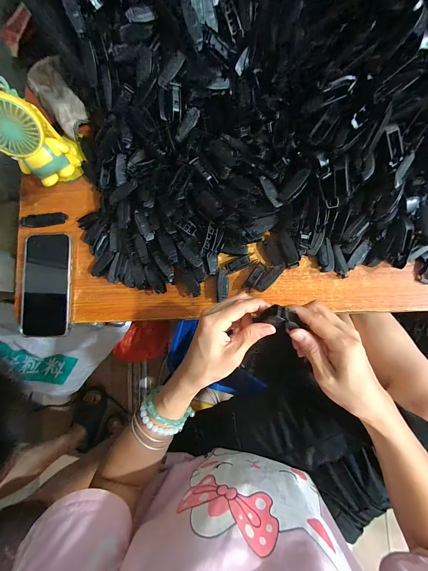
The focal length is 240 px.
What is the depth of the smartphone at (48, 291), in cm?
39.5
